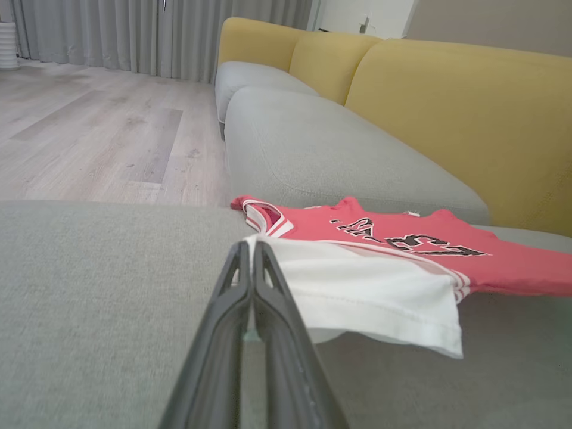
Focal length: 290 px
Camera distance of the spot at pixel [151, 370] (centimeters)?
~17.1 centimeters.

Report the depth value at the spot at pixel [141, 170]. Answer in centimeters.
~118.5 centimeters.

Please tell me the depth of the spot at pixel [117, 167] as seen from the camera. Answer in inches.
~45.8 inches.

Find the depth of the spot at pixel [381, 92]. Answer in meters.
~1.310 meters.

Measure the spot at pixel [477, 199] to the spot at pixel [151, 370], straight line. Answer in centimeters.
~79.1 centimeters.

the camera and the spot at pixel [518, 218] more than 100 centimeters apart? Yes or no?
No.

